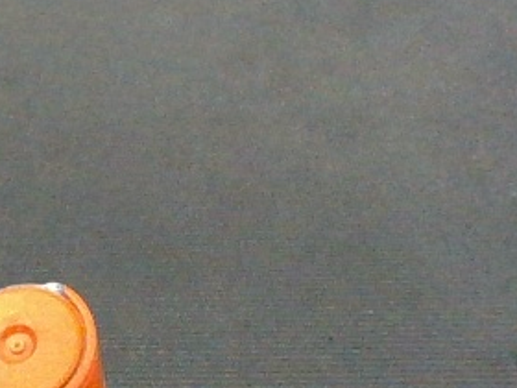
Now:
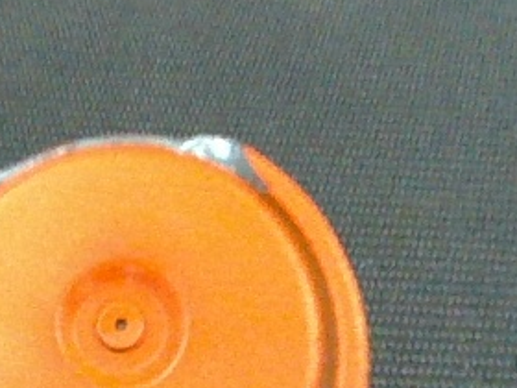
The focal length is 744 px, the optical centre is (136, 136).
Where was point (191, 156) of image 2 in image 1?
[42, 289]
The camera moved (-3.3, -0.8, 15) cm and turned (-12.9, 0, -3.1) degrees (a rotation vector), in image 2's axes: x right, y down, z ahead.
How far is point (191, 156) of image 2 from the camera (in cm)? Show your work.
Match in image 1: (42, 289)
Lens distortion: small
Without the rotation = (42, 289) rotated by (12.9, 0, 3.1) degrees = (40, 114)
Disparity in x = 40 - 191 = -151 px
Pixels from centre = 40 - 136 = -96 px
Depth = (focal length * move right - pixels from centre * move ahead) / disparity = (744 * (-3.3) - (-96) * 15) / (-151) = (-2455.2 - (-1440)) / (-151) = -1015.2 / (-151) = 6.7 cm
